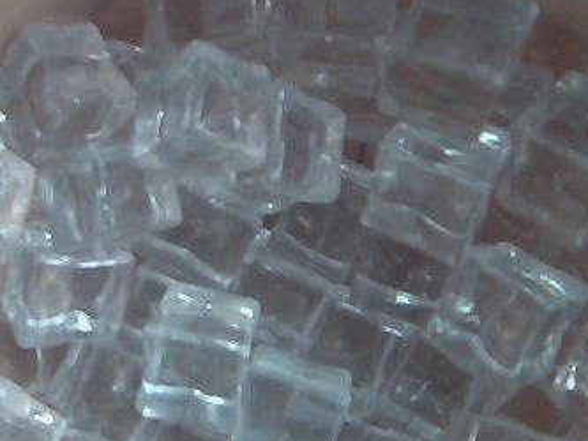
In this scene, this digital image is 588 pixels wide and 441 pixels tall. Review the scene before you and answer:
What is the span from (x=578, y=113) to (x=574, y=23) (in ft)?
0.059

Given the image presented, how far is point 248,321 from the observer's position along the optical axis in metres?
0.182

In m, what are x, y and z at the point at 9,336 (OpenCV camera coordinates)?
(-0.064, 0.026, 0.181)

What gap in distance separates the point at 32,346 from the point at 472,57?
0.368 feet

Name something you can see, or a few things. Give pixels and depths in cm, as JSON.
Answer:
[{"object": "ice", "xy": [233, 272], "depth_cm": 18.6}]

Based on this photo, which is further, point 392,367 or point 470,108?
point 392,367

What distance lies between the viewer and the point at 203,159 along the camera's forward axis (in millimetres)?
166

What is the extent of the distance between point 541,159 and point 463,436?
0.208ft

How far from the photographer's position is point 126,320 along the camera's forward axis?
0.185 meters

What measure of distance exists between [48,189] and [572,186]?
0.107 meters

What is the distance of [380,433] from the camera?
19.0cm

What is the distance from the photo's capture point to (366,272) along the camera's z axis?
7.24 inches

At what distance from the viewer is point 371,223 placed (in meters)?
0.177

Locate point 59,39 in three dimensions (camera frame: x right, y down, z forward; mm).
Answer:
(-50, -39, 169)

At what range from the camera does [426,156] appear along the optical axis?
16.8cm

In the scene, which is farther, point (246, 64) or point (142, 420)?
point (142, 420)

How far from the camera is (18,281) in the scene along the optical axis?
17.7cm
